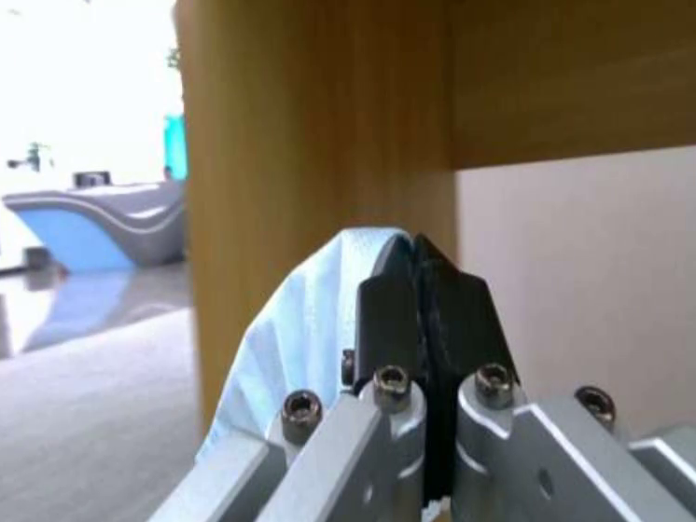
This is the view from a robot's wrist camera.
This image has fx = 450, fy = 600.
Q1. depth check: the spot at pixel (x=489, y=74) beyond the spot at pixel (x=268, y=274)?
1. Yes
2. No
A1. 1.

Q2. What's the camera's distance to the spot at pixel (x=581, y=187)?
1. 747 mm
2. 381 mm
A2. 1.

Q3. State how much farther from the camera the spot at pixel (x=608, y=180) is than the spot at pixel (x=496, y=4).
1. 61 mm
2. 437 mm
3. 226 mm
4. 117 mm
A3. 3.

